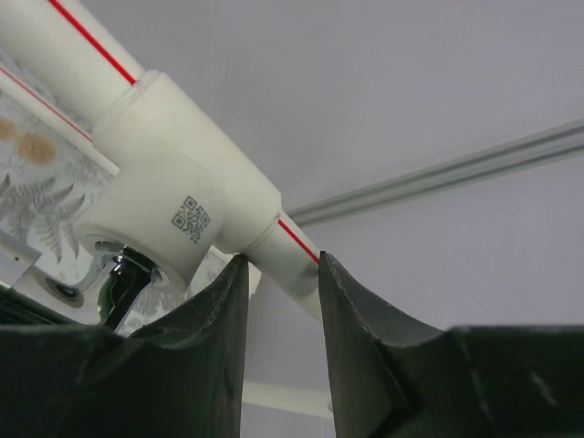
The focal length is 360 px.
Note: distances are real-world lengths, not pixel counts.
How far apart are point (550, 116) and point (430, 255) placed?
0.709ft

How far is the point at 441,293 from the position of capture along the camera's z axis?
1.461ft

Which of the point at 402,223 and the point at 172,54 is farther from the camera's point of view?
the point at 402,223

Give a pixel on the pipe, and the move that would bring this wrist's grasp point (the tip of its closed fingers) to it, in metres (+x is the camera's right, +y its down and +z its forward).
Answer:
(297, 260), offset (0.005, -0.001, 0.002)

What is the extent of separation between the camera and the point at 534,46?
35.2 cm

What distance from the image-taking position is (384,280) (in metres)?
0.51

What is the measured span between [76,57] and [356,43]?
340mm

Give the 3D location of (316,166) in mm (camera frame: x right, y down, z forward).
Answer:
(41, -85, 566)

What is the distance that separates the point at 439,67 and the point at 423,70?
0.02 meters

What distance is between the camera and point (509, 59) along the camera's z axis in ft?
1.21

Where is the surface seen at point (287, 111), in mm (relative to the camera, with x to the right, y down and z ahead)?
(-4, -146, 482)

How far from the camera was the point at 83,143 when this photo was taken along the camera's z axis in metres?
0.46

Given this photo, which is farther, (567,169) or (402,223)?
(402,223)

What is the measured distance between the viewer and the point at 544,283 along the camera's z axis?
377mm

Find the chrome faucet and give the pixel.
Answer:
(114, 269)

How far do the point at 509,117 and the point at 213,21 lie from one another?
36.3 cm

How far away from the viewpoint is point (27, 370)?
0.106 feet

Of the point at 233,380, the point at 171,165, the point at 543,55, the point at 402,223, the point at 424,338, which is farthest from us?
the point at 402,223

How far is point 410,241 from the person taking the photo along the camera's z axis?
512mm
